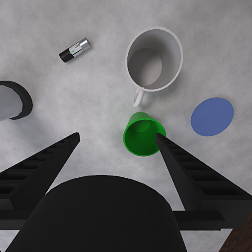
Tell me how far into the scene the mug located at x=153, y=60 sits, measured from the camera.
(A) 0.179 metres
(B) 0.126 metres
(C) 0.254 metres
(C) 0.254 metres
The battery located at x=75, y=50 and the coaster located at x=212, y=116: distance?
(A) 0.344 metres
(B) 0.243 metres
(A) 0.344 metres
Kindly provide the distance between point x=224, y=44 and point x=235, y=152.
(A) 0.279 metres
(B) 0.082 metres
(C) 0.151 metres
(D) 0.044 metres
(A) 0.279 metres
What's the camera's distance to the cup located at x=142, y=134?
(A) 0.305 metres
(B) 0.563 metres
(A) 0.305 metres
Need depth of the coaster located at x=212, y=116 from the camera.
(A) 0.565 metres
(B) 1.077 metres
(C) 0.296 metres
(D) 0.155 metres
(C) 0.296 metres
